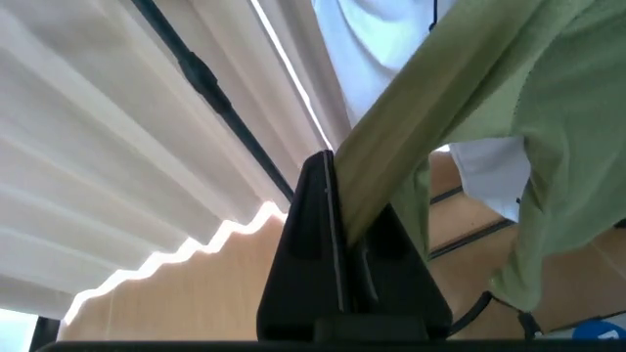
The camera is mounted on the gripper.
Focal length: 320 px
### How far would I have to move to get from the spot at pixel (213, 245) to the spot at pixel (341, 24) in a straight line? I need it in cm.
They're about 99.3 centimetres apart.

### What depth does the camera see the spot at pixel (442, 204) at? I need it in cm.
Approximately 102.2 centimetres.

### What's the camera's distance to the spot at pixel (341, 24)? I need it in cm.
Looks like 53.5 centimetres.

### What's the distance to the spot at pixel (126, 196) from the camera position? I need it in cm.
Roughly 88.6 centimetres.

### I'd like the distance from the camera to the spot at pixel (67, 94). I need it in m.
Roughly 0.616 metres.

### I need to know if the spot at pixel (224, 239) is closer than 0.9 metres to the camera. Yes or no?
No.

